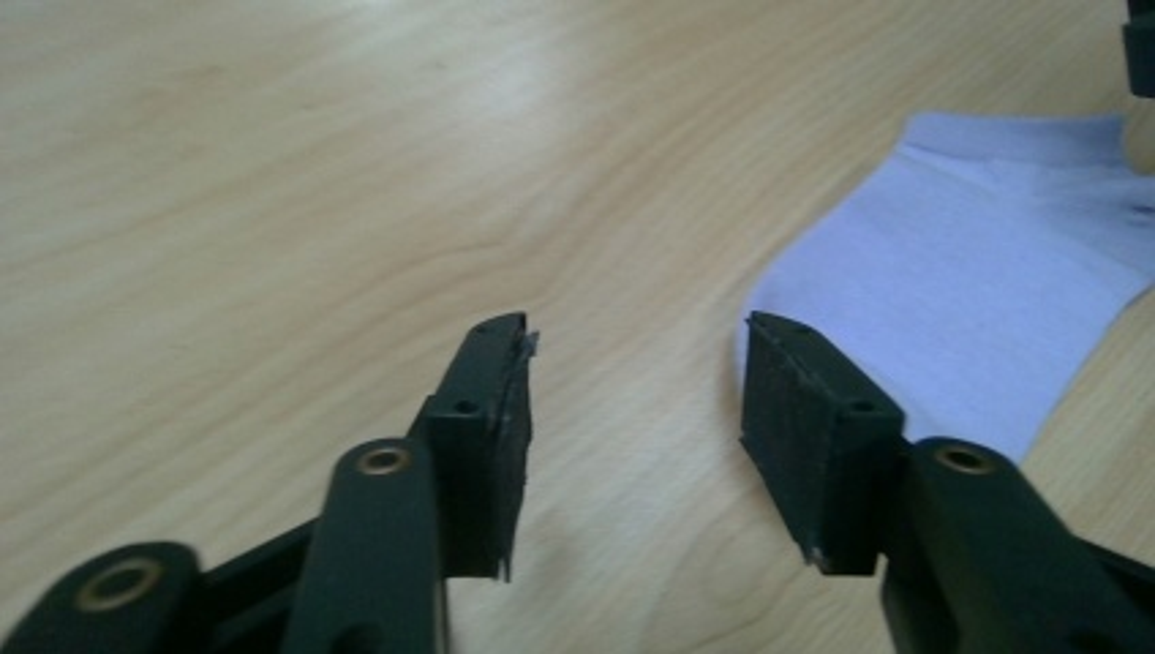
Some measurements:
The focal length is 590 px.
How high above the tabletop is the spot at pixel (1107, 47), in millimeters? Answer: roughly 0 mm
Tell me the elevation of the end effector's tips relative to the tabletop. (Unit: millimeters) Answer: roughly 51 mm
